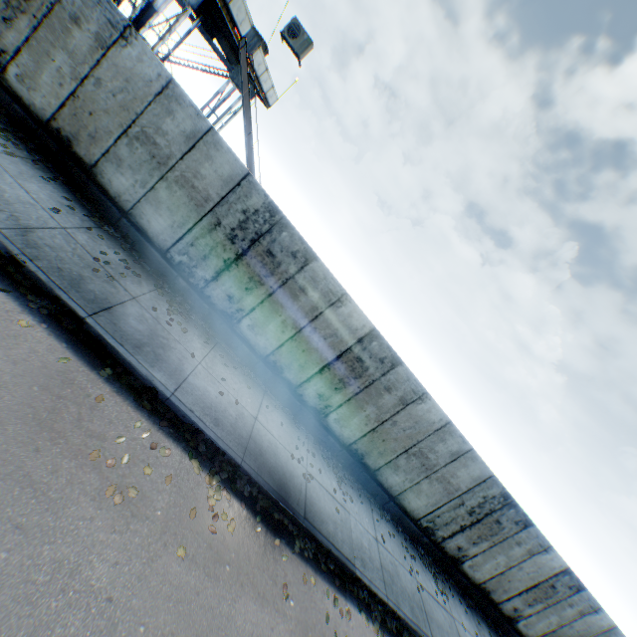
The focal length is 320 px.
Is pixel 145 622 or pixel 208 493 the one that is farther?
pixel 208 493

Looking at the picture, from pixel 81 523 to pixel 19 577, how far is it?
0.67 metres

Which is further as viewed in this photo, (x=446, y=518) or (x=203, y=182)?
(x=446, y=518)

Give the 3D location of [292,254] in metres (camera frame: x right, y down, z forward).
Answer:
(-0.66, -1.60, 7.93)

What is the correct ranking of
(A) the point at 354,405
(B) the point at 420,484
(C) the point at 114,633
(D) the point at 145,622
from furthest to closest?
1. (B) the point at 420,484
2. (A) the point at 354,405
3. (D) the point at 145,622
4. (C) the point at 114,633

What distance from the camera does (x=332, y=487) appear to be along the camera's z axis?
8.44 meters

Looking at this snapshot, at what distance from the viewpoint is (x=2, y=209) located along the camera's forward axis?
5.35 metres

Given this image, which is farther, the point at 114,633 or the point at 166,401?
the point at 166,401

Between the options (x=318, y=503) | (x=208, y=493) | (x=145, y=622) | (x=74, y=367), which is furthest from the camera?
(x=318, y=503)

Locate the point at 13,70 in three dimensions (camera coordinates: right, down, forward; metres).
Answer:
(-6.58, -5.35, 6.87)

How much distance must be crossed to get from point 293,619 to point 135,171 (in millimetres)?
9383

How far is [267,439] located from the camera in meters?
7.38

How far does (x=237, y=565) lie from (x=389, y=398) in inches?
217

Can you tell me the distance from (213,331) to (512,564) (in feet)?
41.1

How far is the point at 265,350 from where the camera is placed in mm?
8664

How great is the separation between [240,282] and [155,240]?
2269 millimetres

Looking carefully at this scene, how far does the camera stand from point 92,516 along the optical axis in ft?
12.3

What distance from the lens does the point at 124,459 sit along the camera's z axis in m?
4.52

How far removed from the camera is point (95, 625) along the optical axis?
3184mm

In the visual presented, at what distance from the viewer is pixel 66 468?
3.86m

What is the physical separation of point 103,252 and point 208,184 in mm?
2745

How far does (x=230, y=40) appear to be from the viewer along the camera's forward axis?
15.4 meters

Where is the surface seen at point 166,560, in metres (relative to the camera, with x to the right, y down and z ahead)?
(-1.96, 3.13, 4.11)
